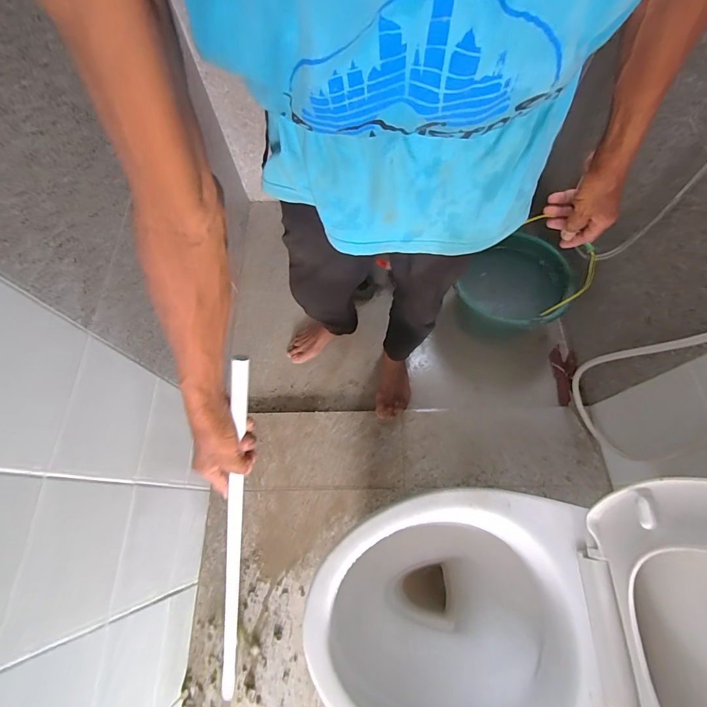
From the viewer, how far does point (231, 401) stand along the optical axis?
47.0cm

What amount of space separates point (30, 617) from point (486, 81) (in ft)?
2.348

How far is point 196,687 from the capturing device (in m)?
0.837

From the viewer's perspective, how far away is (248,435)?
1.649ft

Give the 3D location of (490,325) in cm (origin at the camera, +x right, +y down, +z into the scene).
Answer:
(42.2, -9.0, 116.3)

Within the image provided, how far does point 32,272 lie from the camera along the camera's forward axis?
46.0cm

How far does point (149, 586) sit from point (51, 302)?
54.4 centimetres

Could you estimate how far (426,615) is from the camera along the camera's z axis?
0.787 metres

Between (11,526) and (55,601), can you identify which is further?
(55,601)

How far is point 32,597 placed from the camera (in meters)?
0.463

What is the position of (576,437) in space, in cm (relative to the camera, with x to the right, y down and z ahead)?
(58.5, 21.6, 100.4)

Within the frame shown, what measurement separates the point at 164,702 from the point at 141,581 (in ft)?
0.892

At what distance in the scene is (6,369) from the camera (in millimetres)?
427

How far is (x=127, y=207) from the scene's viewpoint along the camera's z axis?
0.637 meters

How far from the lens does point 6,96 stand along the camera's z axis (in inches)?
16.45

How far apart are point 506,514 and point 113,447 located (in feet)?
2.053

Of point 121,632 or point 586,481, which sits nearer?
point 121,632

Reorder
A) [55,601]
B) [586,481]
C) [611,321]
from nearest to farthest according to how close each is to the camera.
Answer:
1. [55,601]
2. [611,321]
3. [586,481]

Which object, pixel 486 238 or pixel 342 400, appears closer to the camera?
pixel 486 238

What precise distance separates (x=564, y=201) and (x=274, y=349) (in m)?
0.855

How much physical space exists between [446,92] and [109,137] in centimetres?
22.4

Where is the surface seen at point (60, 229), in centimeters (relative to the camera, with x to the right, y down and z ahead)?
(-39.9, -17.0, 49.9)

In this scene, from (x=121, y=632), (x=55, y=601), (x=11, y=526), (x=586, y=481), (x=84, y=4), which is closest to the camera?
(x=84, y=4)
